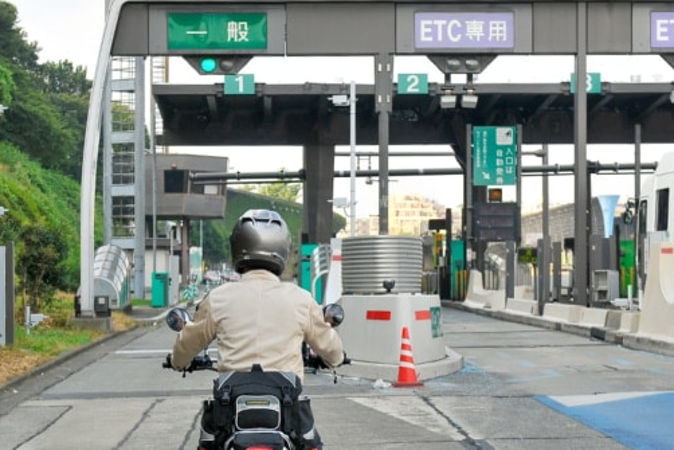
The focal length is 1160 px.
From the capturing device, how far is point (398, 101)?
47.3m

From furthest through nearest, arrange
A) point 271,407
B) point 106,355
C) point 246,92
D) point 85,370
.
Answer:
point 246,92
point 106,355
point 85,370
point 271,407

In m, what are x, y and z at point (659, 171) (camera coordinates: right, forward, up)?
(8.81, 32.09, 1.46)

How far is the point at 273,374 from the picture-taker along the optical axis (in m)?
4.85

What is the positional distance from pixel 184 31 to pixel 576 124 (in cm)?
971

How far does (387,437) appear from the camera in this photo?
10879 mm

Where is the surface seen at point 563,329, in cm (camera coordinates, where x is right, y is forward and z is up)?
(561, 2901, -260)

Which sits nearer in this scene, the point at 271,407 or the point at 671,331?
the point at 271,407

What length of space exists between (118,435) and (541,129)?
4212 centimetres

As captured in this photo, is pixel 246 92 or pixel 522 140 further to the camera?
pixel 522 140

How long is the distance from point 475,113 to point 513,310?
48.6 feet

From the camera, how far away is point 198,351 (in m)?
5.33

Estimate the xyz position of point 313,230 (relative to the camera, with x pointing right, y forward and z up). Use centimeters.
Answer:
(-108, 5353, -25)

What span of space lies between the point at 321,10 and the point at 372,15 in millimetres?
1061

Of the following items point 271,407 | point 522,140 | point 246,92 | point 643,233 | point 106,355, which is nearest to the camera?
point 271,407

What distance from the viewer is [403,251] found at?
60.7 ft

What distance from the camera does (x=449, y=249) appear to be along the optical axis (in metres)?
56.4

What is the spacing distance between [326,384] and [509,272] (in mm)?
26013

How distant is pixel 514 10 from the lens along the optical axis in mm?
24484

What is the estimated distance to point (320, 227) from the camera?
52887mm

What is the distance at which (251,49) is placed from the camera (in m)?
23.8

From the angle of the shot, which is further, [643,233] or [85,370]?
[643,233]

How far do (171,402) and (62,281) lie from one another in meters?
18.7
